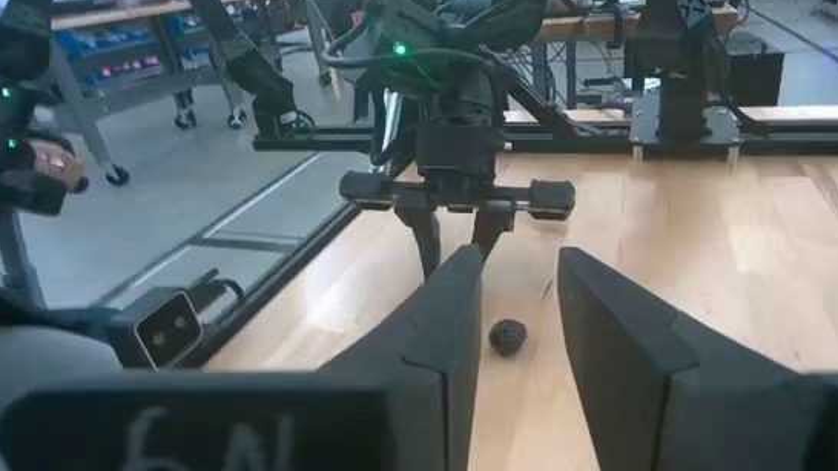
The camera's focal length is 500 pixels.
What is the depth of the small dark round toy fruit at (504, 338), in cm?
34.2
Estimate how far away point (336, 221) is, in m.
0.539
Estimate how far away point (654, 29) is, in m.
0.548
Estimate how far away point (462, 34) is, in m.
0.378
